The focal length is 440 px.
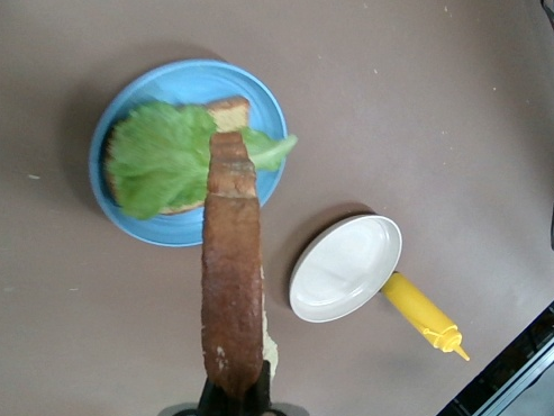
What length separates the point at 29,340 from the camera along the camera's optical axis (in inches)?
18.78

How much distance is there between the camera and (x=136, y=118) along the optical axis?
37.9 centimetres

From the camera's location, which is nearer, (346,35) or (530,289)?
(346,35)

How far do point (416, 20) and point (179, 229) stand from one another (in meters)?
0.360

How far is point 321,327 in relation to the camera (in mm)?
767

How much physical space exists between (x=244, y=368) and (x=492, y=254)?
3.139 ft

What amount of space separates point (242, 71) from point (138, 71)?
9.2 centimetres

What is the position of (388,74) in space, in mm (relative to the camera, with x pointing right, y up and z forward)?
(133, 160, 529)

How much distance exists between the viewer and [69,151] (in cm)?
39.1

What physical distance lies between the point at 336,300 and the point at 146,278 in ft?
1.126

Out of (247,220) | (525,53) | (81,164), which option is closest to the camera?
(247,220)

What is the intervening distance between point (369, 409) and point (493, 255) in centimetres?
49.0

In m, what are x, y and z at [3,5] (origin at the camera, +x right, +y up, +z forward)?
(-0.197, 0.146, 0.311)

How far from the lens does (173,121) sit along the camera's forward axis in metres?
0.385

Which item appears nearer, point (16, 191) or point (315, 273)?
point (16, 191)

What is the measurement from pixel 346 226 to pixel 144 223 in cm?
30.2

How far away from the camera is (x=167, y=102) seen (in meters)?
0.401

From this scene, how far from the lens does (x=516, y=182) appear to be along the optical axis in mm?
830

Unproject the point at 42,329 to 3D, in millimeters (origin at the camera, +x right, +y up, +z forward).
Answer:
(-265, -137, 477)

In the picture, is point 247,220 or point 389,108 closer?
point 247,220

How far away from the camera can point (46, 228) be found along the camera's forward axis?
41.8 cm

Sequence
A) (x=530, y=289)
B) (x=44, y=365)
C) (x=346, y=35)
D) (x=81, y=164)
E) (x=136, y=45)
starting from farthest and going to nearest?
(x=530, y=289) → (x=44, y=365) → (x=346, y=35) → (x=81, y=164) → (x=136, y=45)

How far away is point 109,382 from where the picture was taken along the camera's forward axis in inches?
22.69
